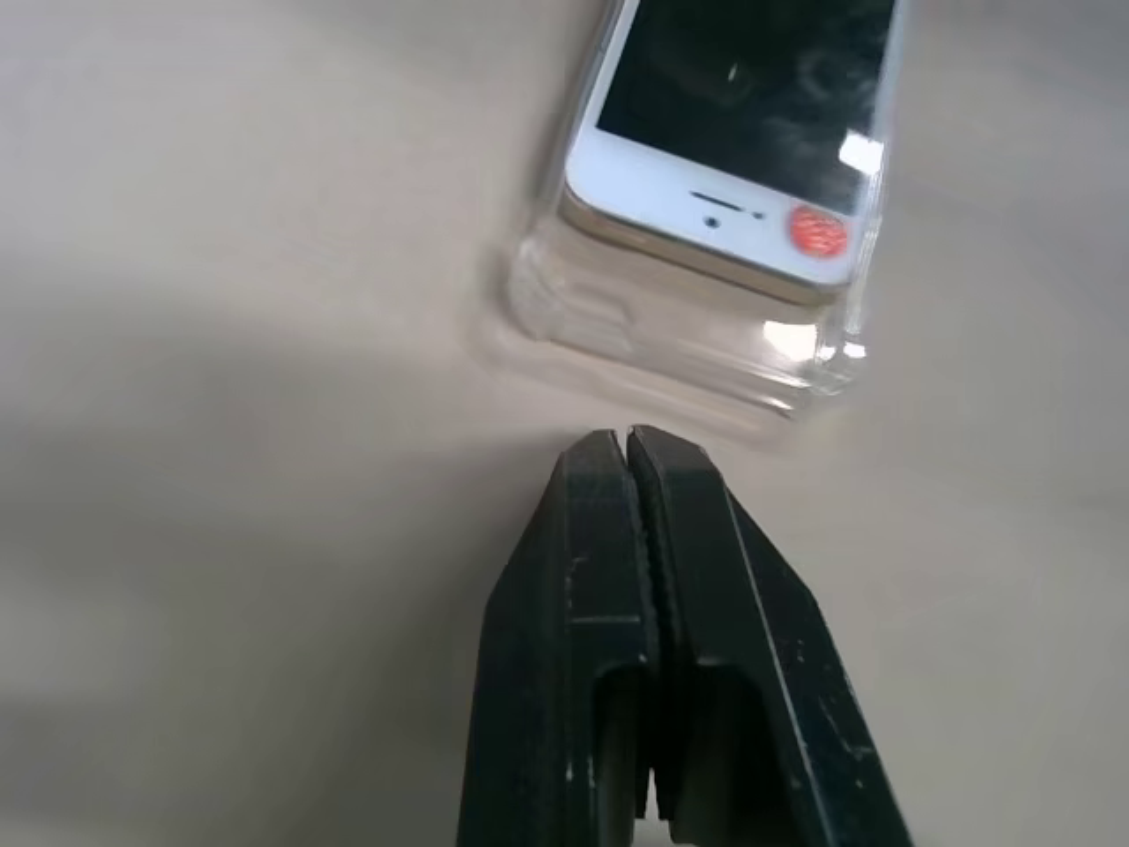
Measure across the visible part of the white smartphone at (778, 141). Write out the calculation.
Physical span ≈ 5.3 cm
Opposite edges: (580, 115), (886, 156)
Span in the image = √((886 - 580)² + (156 - 115)²) = 309 px
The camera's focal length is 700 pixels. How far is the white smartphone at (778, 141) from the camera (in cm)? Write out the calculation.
Distance from the camera = focal length · physical span / span in the image = 700 · 5.3 / 309 = 12.0 cm
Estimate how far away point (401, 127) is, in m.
0.115
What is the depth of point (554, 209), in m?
0.112
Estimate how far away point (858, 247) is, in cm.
11.1
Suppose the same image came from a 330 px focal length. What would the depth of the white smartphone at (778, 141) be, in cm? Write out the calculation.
Distance from the camera = focal length · physical span / span in the image = 330 · 5.3 / 309 = 5.7 cm
